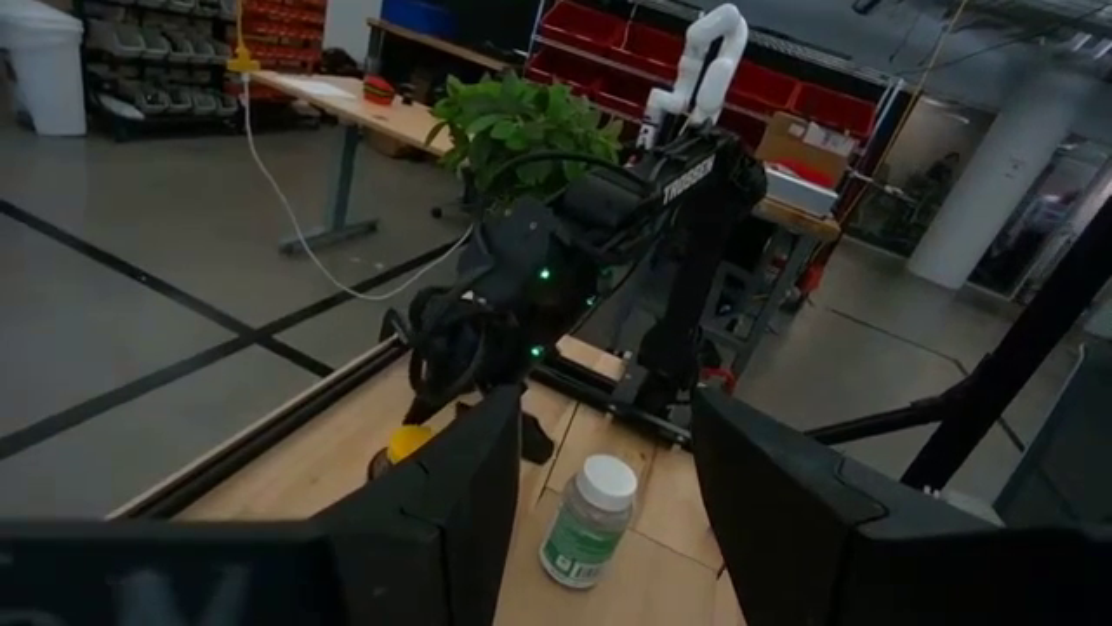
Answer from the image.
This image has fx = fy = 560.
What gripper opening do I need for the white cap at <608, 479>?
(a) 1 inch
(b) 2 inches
b
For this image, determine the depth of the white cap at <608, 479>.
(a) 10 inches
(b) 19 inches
b
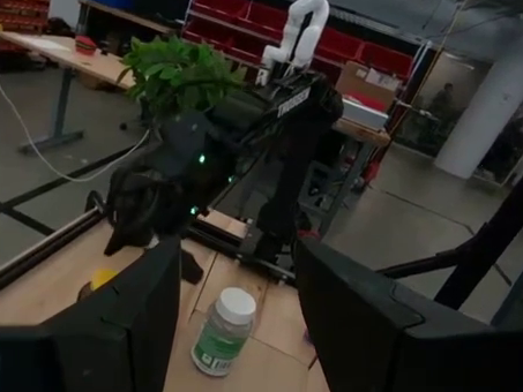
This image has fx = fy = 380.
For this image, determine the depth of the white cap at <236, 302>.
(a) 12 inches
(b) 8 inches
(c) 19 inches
c
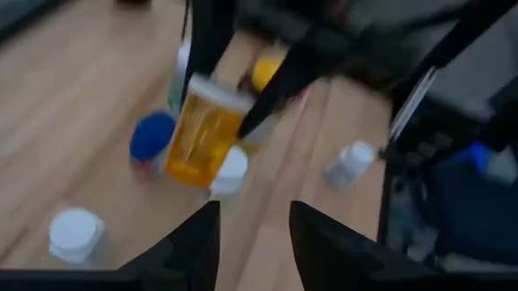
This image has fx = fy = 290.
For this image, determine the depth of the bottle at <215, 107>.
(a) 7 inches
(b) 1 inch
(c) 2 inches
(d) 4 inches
a
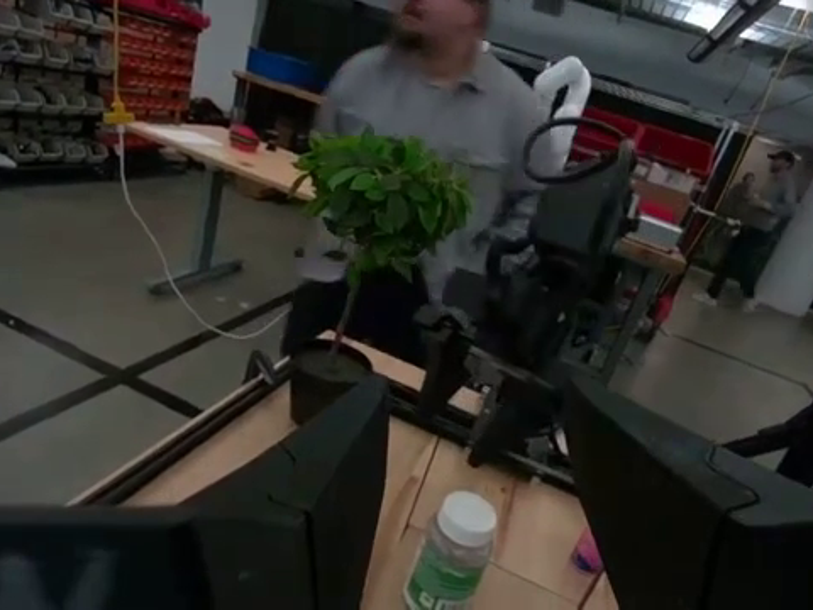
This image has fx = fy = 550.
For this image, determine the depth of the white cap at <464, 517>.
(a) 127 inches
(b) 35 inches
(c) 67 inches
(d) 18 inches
d
